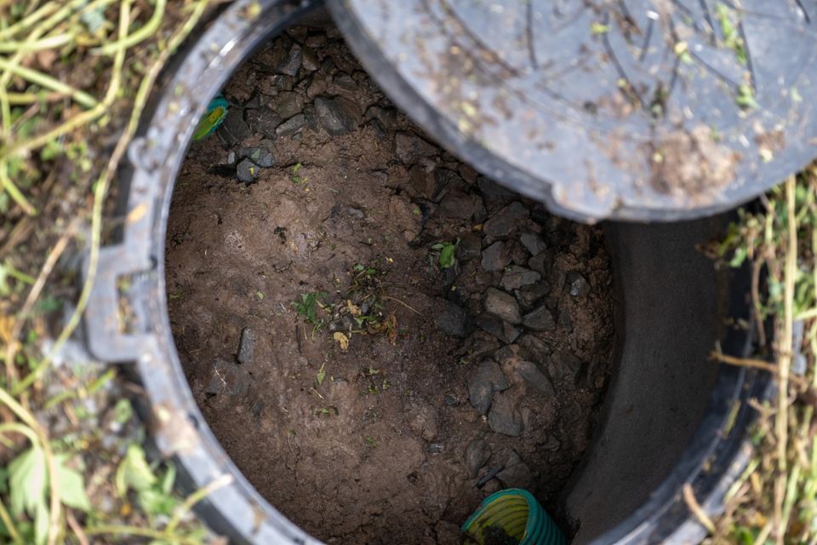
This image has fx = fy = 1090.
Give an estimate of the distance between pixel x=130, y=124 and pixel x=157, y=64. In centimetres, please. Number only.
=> 4.9
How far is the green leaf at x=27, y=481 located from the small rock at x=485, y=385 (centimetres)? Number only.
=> 50.9
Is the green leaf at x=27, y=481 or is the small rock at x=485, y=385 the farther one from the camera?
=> small rock
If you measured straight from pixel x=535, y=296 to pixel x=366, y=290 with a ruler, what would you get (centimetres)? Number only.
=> 17.8
